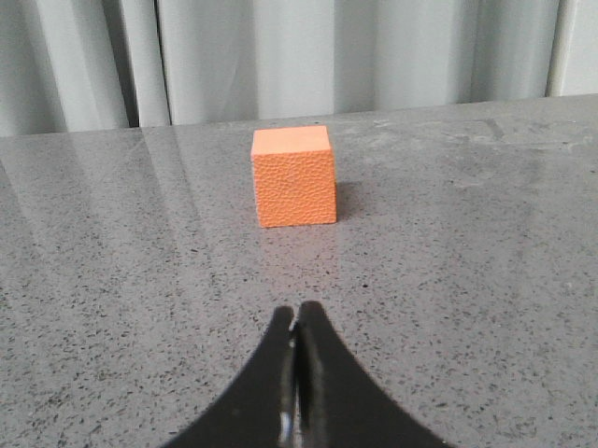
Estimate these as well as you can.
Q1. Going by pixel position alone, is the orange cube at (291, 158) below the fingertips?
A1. no

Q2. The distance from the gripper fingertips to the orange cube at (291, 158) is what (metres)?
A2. around 0.222 m

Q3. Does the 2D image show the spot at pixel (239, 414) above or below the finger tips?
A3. below

